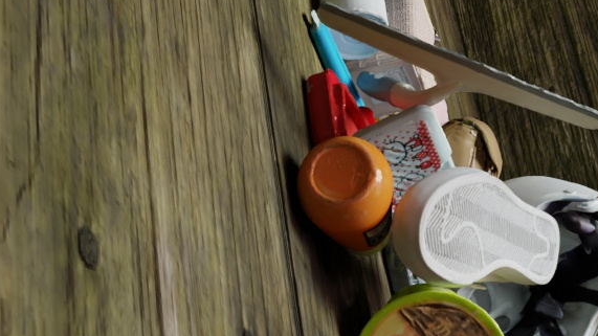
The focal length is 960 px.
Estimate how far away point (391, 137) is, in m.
0.77
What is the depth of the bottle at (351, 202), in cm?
70.1
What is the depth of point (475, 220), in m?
0.71
